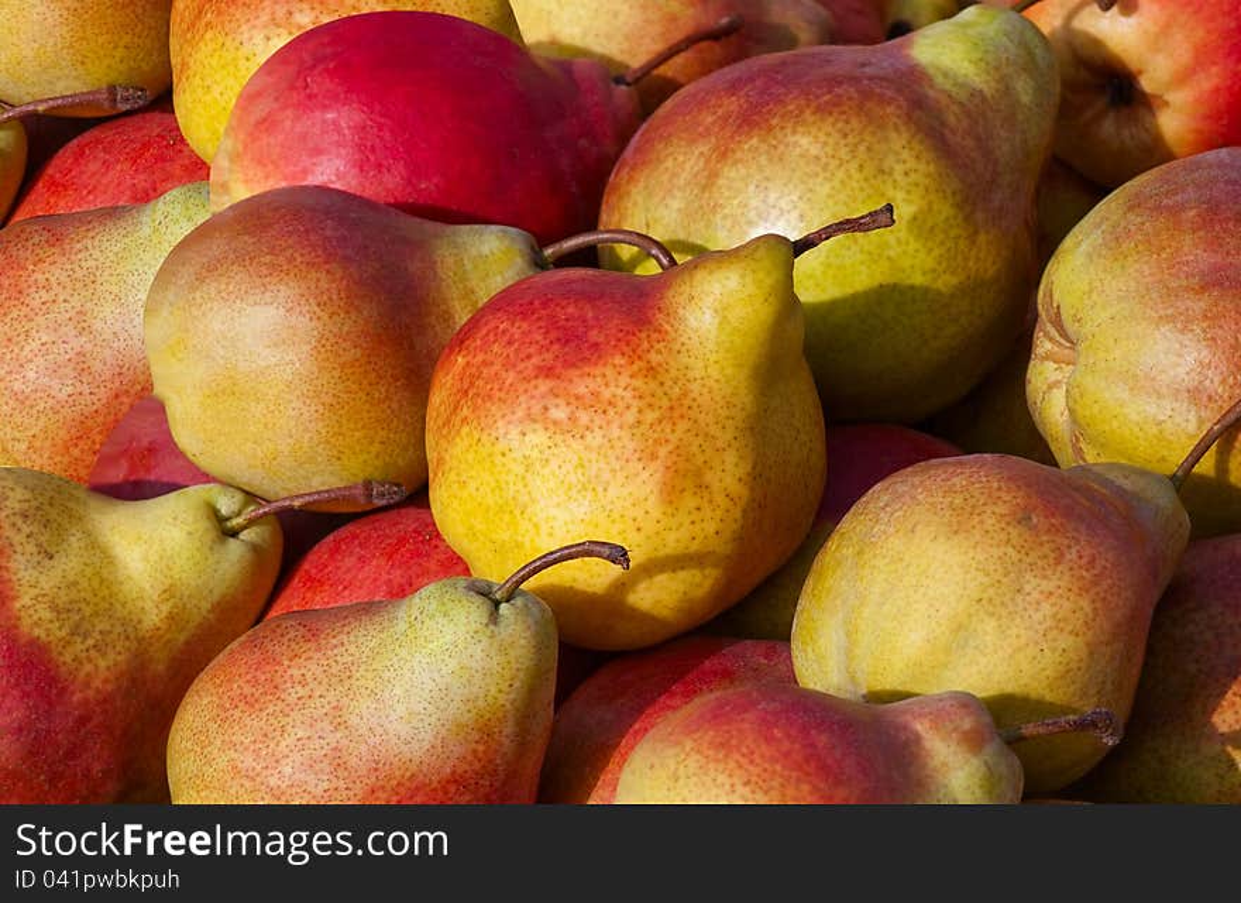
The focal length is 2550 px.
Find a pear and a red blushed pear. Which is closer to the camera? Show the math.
Pear: pixel (831, 751), depth ≈ 42.9 cm
Red blushed pear: pixel (318, 332), depth ≈ 52.7 cm
Compare the depths: 42.9 < 52.7
Closer to the camera: pear
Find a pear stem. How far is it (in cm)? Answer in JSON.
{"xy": [316, 497], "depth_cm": 53.0}
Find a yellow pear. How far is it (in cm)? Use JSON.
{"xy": [996, 593], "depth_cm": 45.9}
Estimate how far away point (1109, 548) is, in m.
0.468
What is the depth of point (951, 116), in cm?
55.7
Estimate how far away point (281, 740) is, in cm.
46.5
